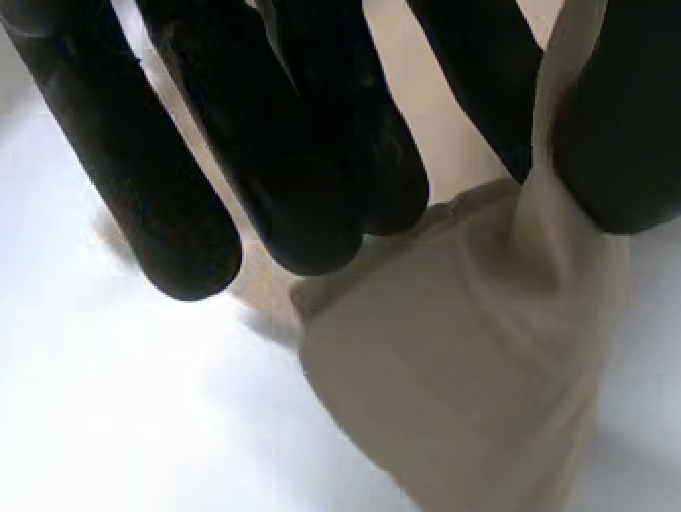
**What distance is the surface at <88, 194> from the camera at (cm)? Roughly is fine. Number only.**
54

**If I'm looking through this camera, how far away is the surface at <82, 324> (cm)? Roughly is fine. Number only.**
43

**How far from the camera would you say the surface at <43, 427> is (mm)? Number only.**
393

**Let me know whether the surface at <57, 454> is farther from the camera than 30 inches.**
No.

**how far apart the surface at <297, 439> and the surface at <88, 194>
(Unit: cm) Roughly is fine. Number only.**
31

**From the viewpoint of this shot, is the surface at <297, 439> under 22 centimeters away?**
No.

